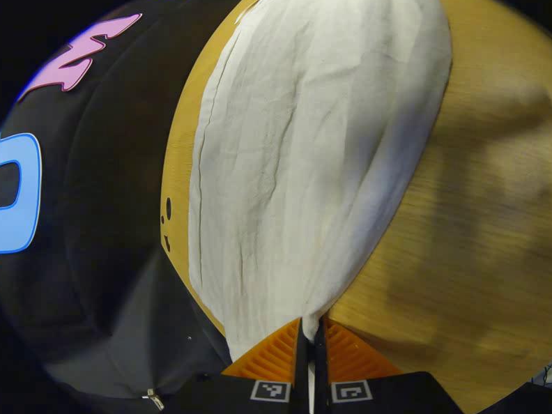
What's the distance between pixel <442, 141> and pixel <409, 277>? Answer in inches. No need to be exact. Answer in a sentence.
The real-world distance between pixel <442, 141> and pixel <409, 277> is approximately 3 in.
Identify the one closer to the camera: pixel <232, 155> or pixel <435, 212>. Answer in a sentence.
The nearer to the camera, of pixel <232, 155> and pixel <435, 212>, is pixel <435, 212>.
camera to pixel <277, 66> distance pls
Answer in inches. No need to be exact. Answer in a sentence.
From where the picture was taken, pixel <277, 66> is about 7 in away.
What's the z-distance of pixel <424, 263> from the camera? Answer in inches. No need to be exact. Answer in a sentence.
Measured from the camera, pixel <424, 263> is 3 in away.
Roughly how far is pixel <435, 212> from pixel <424, 263> in the actual scene? Answer in inches. No need to be exact. Answer in a sentence.
The vector from pixel <435, 212> to pixel <424, 263> has a length of 1 in.
What's the depth of pixel <409, 277> in this frame? Answer in inches. No need to be exact. Answer in a sentence.
The z-distance from the camera to pixel <409, 277> is 3 in.
Estimate the camera's range to pixel <392, 239>. Answer in inches. No need to be exact. Answer in a sentence.
Measured from the camera, pixel <392, 239> is 4 in away.
